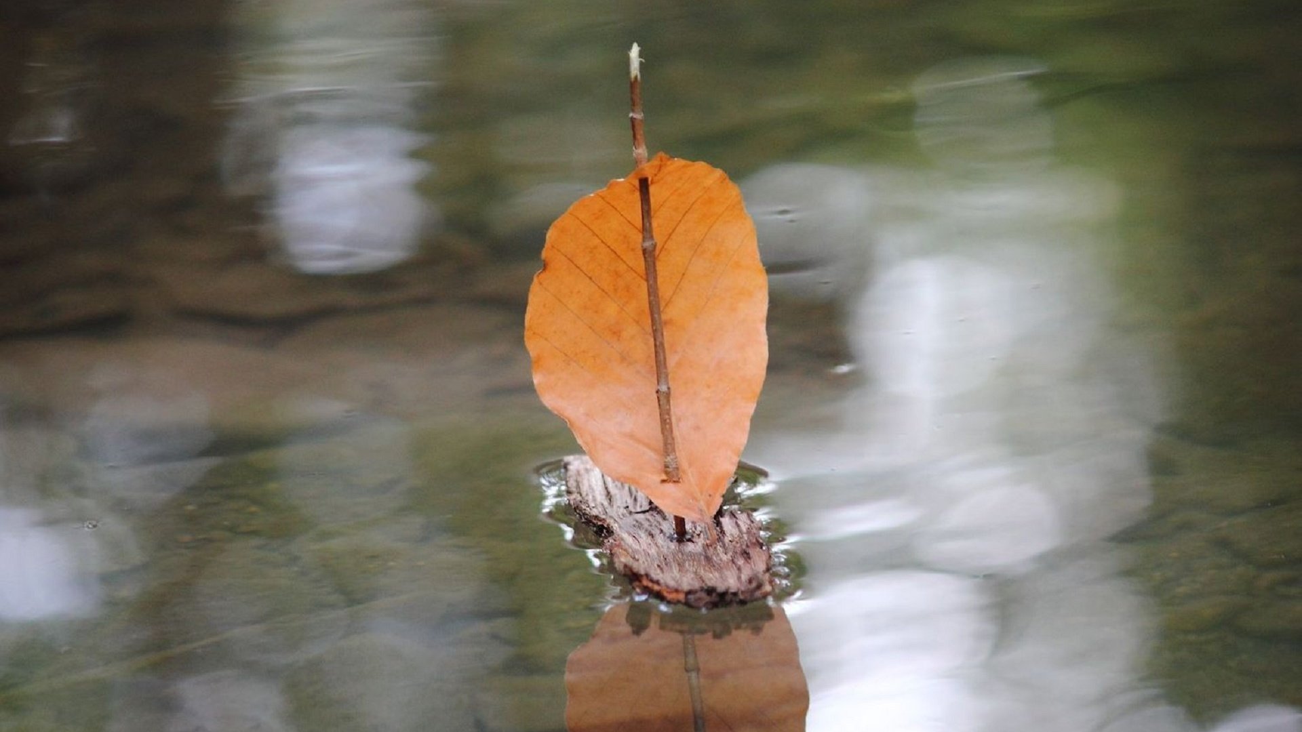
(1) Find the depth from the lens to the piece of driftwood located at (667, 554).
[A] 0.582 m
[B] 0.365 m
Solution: A
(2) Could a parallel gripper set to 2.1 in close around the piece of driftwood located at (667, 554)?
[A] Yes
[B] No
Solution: A
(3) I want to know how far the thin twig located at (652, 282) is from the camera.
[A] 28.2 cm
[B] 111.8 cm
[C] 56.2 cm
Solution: C
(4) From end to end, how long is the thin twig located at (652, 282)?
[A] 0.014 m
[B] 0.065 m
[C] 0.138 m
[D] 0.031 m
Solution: C
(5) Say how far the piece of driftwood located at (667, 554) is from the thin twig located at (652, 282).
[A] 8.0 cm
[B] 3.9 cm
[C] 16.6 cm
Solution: A
